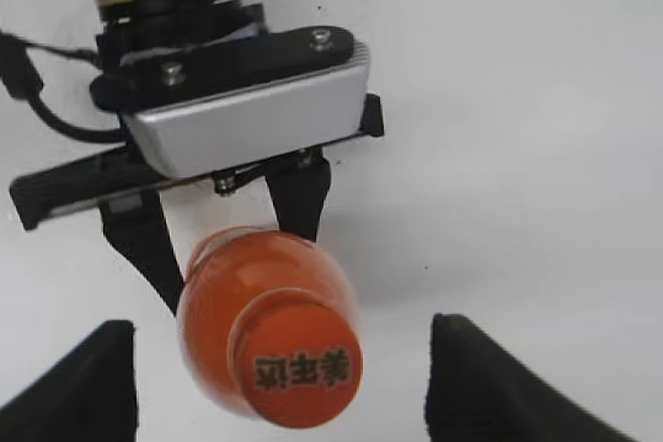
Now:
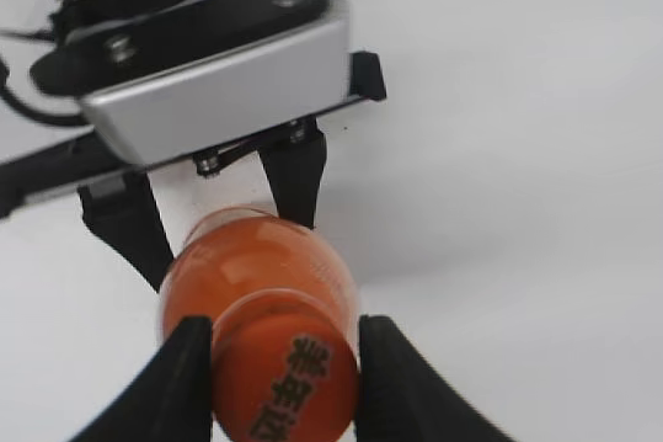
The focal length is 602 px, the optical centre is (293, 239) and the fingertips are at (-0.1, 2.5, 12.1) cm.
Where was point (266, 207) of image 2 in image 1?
[270, 227]
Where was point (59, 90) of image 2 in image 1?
[111, 106]
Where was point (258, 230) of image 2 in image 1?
[269, 242]
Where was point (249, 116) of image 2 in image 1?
[276, 139]
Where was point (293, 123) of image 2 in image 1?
[302, 151]
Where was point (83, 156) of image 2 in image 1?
[110, 172]
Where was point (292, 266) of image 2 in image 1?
[301, 271]
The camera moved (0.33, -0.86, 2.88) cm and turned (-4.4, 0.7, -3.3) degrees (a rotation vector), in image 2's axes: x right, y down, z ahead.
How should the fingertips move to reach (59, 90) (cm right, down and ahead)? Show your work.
Match in image 1: (111, 106)
Lens distortion: small
Corrected for the turn = (111, 106) rotated by (4.4, -0.7, 3.3) degrees = (109, 45)
Parallax in x = 109 − 59 = 50 px
Pixels from centre = 109 − 293 = -184 px
Depth = (focal length × move right − pixels from centre × move ahead) ÷ parallax = (602 × 0.33 − (-184) × 2.88) ÷ 50 = (198.66 − (-529.92)) ÷ 50 = 728.58 ÷ 50 = 14.6 cm
Right of the camera = (x − centre x) × depth ÷ focal length = (59 − 293) × 14.6 ÷ 602 = -5.7 cm
Down from the camera = (y − centre y) × depth ÷ focal length = (90 − 239) × 14.6 ÷ 602 = -3.6 cm
Offset = (right, down, depth) − fingertips = (-5.7, -3.6, 14.6) − (-0.1, 2.5, 12.1) = (-5.6, -6.1, 2.5) cm
Between the fingers? no
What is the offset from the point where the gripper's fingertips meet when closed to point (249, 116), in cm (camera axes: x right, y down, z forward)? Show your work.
Match in image 1: (276, 139)
Lens distortion: too large to triangulate
Depth ≈ 15.8 cm
Right of the camera = (x − centre x) × depth ÷ focal length = (249 − 293) × 15.8 ÷ 602 = -1.2 cm
Down from the camera = (y − centre y) × depth ÷ focal length = (116 − 239) × 15.8 ÷ 602 = -3.2 cm
Offset = (right, down, depth) − fingertips = (-1.2, -3.2, 15.8) − (-0.1, 2.5, 12.1) = (-1.1, -5.7, 3.7) cm
Between the fingers? no
